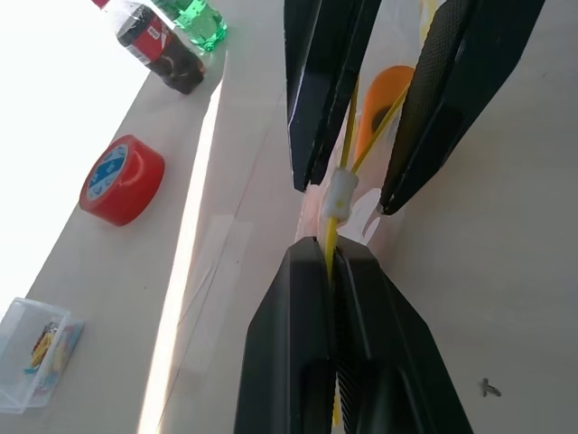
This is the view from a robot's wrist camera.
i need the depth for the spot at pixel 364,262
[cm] 7.5 cm
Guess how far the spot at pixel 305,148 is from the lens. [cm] 7.8 cm
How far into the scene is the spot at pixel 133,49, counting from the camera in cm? 44.9 cm
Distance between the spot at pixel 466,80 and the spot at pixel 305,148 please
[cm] 3.4 cm
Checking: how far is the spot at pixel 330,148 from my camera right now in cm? 8.1 cm
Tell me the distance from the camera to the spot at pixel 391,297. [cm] 6.7 cm
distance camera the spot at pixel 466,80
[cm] 6.6 cm
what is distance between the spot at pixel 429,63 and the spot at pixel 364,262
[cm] 4.6 cm
